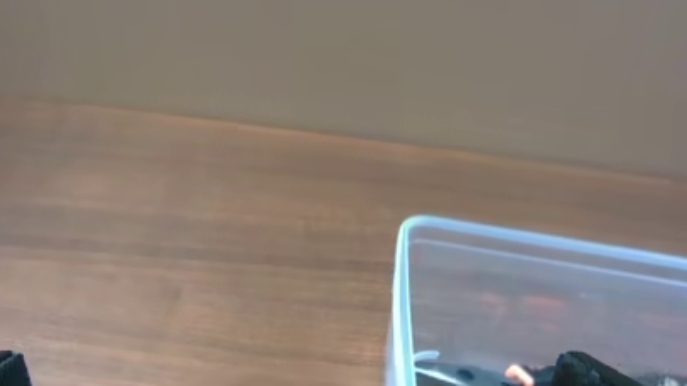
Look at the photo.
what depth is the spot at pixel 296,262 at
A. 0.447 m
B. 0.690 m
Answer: A.
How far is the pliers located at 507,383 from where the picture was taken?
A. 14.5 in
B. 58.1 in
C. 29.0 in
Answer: A.
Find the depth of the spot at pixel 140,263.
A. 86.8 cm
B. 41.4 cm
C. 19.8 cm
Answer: B.
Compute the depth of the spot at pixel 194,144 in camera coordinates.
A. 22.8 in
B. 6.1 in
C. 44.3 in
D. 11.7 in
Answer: A.
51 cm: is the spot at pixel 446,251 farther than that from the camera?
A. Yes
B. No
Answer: B.
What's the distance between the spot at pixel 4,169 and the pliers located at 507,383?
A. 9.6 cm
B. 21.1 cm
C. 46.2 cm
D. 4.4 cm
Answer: C.
